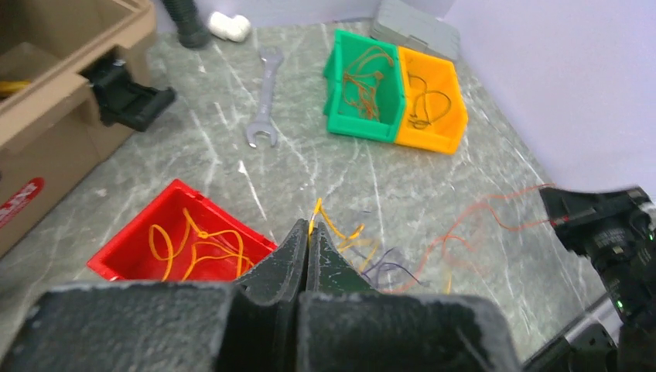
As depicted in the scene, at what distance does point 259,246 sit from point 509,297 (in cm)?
41.3

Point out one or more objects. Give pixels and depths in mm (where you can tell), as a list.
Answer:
- red bin (131,253): 352 mm
- dark strands (387,268)
- yellow cable (334,225)
- red cable (480,205)

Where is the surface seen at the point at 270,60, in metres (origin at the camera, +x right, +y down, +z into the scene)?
(-0.102, -0.229, 0.597)

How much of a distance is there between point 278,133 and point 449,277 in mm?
347

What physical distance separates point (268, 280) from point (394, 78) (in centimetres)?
54.9

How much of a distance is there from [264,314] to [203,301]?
0.012 m

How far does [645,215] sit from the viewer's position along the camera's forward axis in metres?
0.364

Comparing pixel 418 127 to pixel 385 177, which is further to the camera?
pixel 418 127

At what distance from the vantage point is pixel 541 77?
2.291ft

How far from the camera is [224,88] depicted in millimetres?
543

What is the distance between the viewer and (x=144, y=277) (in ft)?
1.248

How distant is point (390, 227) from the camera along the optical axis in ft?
1.705

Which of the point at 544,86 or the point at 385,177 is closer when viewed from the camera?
the point at 385,177

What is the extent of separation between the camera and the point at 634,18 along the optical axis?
554 millimetres

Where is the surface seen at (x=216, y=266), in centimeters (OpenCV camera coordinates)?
(-13.6, 9.7, 41.1)

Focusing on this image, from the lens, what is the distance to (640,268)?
1.076ft

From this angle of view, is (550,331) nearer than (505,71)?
Yes

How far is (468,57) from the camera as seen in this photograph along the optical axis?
0.832 m
